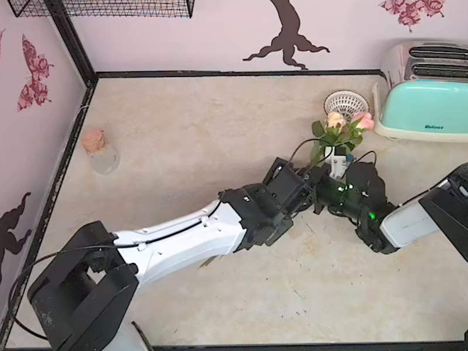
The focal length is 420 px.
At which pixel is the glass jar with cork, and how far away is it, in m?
(104, 158), 0.991 m
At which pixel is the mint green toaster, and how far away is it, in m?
(433, 100), 0.998 m
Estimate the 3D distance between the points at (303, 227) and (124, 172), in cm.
45.5
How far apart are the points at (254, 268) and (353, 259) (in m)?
0.211
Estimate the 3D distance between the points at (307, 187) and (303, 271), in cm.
28.7
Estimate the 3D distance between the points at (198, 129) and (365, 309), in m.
0.582
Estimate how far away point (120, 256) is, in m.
0.459
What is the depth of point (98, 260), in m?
0.489
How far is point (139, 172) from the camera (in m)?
1.035
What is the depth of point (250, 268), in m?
0.882
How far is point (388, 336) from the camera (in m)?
0.798
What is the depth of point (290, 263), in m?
0.886
